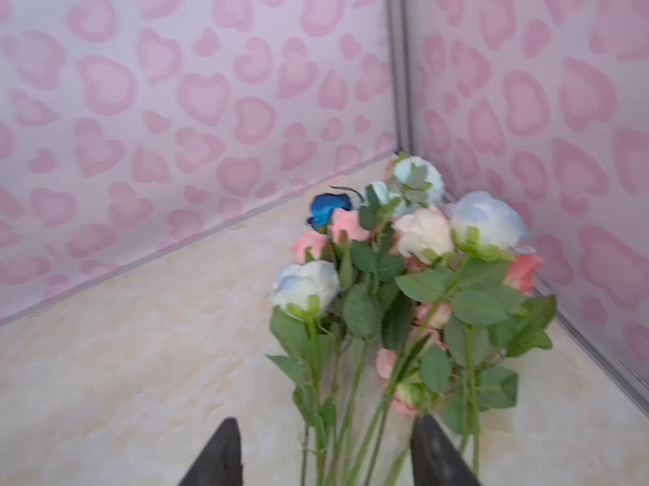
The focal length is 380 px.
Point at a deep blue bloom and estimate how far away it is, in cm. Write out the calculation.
Position in the image: (321, 206)
Edge pixels: (307, 219), (346, 194)
Size in pixels = √((346 - 307)² + (219 - 194)²) = 46 px
Actual size ≈ 6.3 cm
Depth = focal length × actual size / size in pixels = 380 × 6.3 / 46 = 52.0 cm
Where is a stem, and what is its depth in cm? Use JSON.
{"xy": [400, 461], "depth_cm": 33.4}
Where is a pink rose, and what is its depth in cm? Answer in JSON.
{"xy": [310, 241], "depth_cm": 48.4}
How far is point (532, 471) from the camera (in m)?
0.32
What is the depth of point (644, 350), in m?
0.38
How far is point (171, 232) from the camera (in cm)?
63.3
